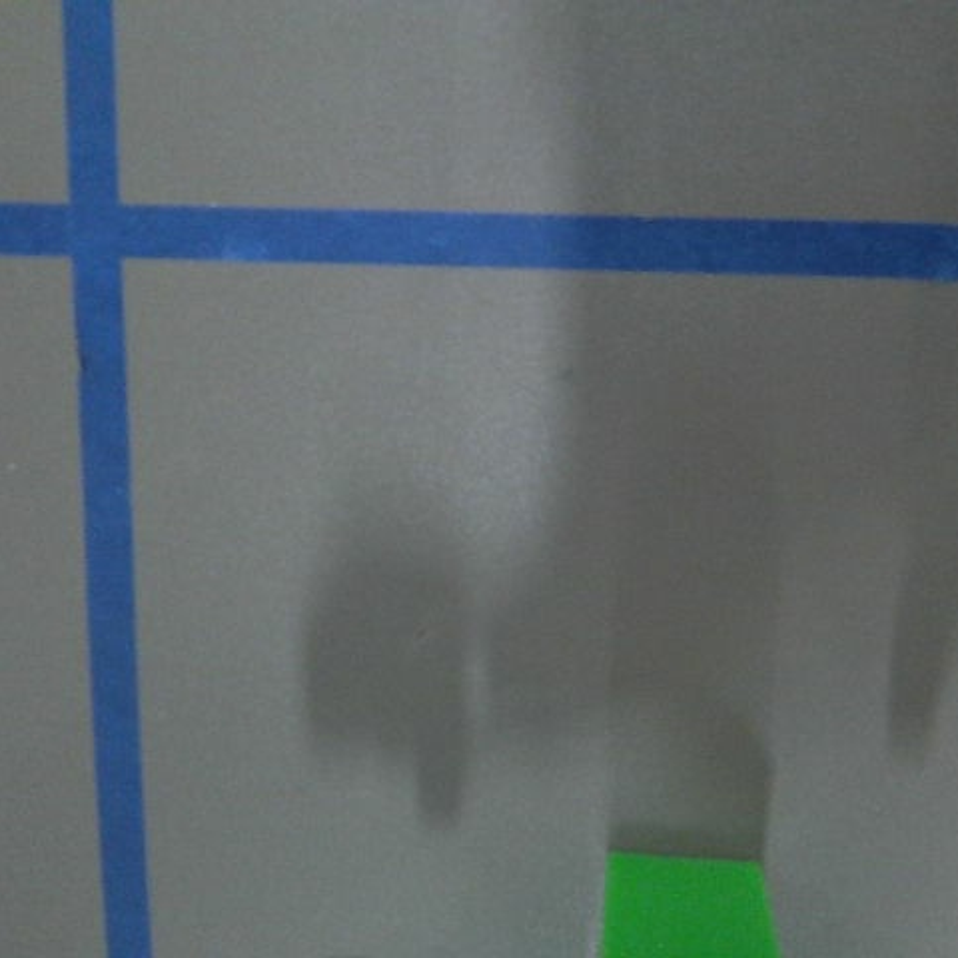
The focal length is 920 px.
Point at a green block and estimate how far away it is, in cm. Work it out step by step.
Pixel: (667, 907)
Opposite edges: (605, 905), (767, 905)
Size in pixels = 767 - 605 = 162 px
Real size ≈ 3.1 cm
Depth = focal length · real size / size in pixels = 920 · 3.1 / 162 = 17.6 cm
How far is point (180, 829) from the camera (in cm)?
19.6
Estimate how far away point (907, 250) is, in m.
0.169
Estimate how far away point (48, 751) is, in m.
0.195
